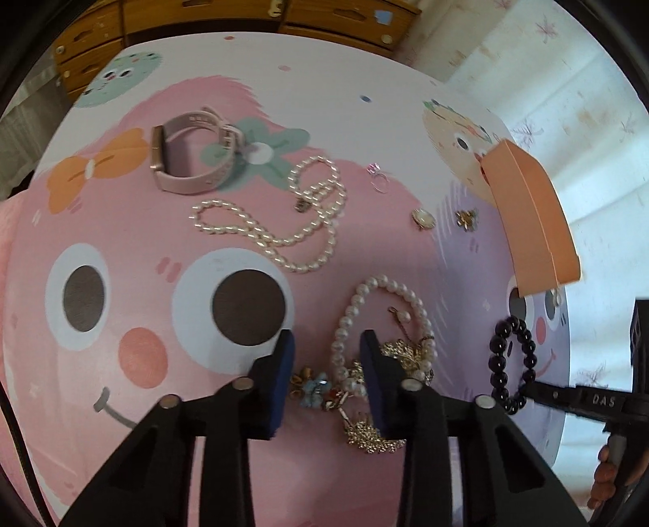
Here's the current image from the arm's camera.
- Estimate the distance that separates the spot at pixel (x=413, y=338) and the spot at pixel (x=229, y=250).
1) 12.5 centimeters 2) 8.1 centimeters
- 1
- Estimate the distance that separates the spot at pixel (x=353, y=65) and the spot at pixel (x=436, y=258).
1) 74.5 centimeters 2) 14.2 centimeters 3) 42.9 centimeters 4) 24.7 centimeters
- 4
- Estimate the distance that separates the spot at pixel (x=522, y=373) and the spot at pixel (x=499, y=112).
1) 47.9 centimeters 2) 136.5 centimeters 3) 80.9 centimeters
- 1
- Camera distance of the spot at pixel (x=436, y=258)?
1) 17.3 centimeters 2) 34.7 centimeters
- 1
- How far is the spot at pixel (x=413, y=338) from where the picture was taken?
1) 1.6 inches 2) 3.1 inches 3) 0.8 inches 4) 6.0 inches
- 4
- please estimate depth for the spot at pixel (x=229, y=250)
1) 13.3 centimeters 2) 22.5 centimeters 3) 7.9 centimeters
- 1
